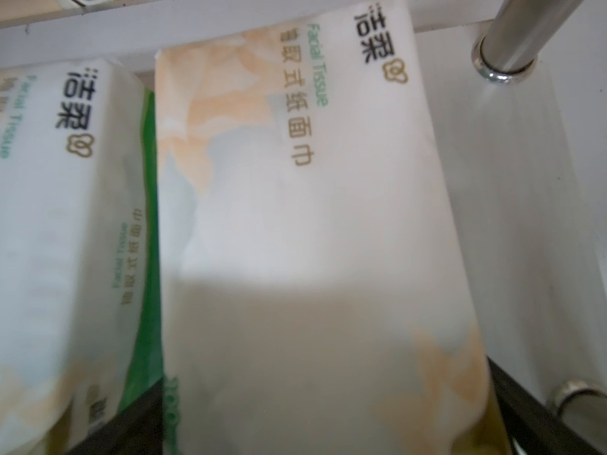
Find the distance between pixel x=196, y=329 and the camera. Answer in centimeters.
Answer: About 6.9 cm from the camera.
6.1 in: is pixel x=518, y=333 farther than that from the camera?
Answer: No
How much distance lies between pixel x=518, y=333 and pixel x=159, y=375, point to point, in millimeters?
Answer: Roughly 154 mm in a straight line.
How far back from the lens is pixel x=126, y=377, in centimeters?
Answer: Depth: 10.1 cm.
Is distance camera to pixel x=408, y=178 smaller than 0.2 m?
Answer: Yes
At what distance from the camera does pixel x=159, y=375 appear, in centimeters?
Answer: Estimated at 11.4 cm.
